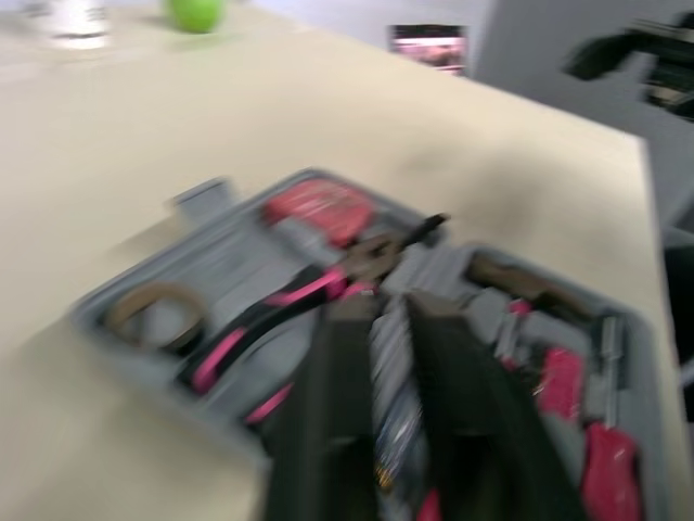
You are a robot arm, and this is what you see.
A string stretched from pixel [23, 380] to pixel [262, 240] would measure 136 millimeters.
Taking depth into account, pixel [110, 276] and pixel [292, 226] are 105 millimeters apart.
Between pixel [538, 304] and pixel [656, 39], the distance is 198 millimeters.
